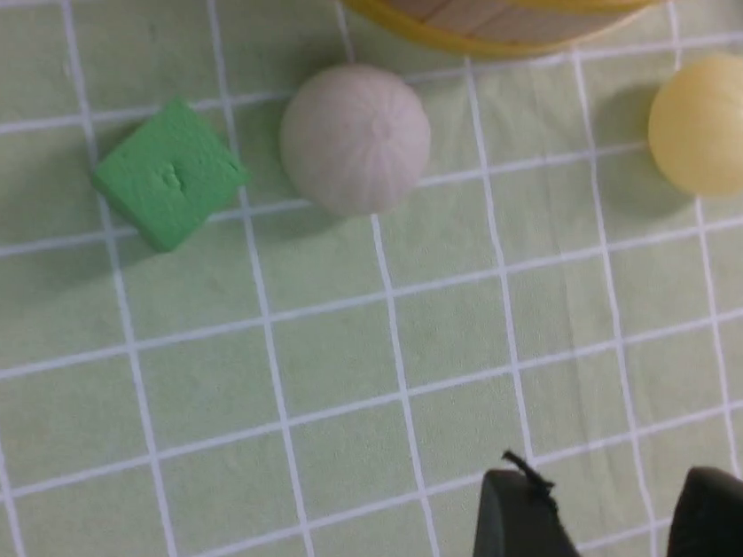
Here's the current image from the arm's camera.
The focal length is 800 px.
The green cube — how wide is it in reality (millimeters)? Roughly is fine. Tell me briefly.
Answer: I'd say 38 mm.
